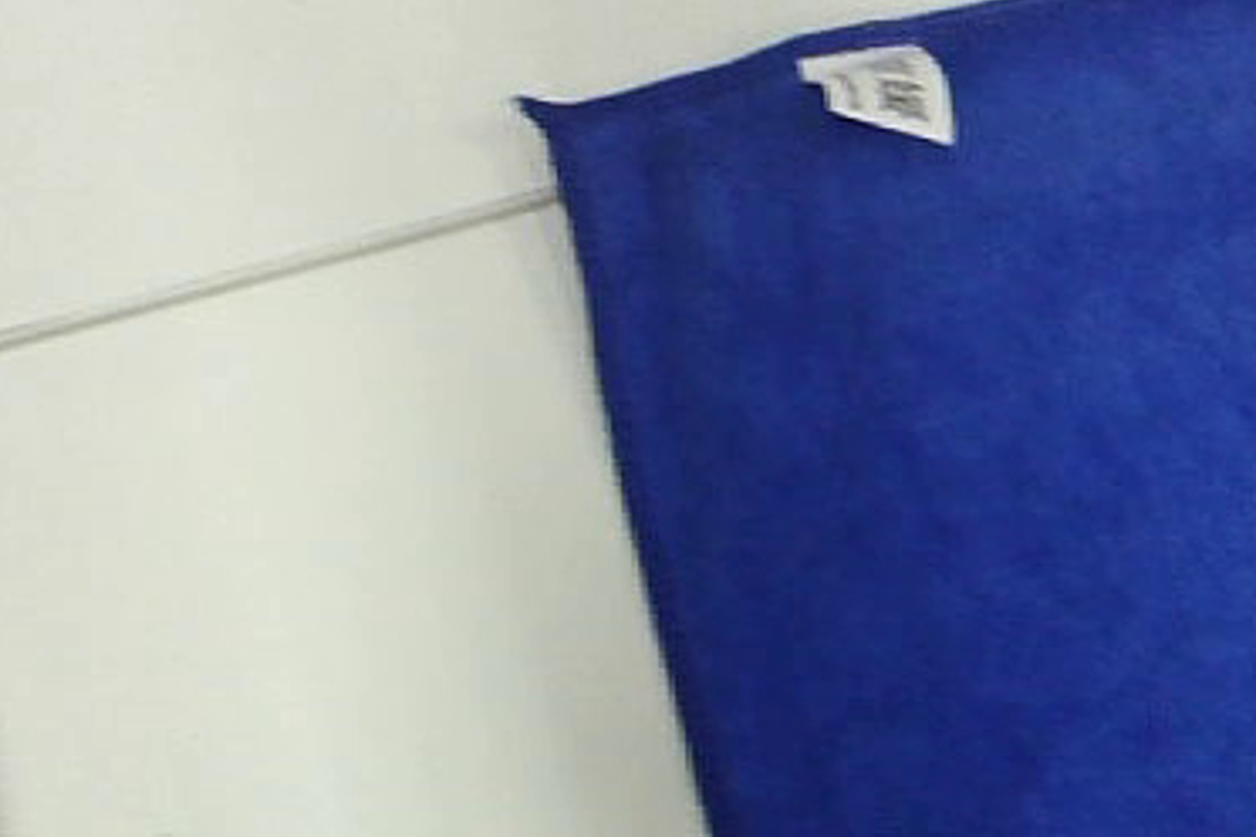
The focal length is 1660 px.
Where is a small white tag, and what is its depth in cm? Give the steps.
Pixel: (889, 86)
Edges: (798, 62), (949, 99)
Apparent span = √((949 − 798)² + (99 − 62)²) = 155 px
True span ≈ 3.2 cm
Depth = focal length × true span ÷ apparent span = 1660 × 3.2 ÷ 155 = 34.3 cm
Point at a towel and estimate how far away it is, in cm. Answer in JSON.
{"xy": [1166, 484], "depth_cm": 33.6}
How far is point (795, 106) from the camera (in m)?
0.35
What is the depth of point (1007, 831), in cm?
32.9
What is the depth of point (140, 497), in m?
0.34
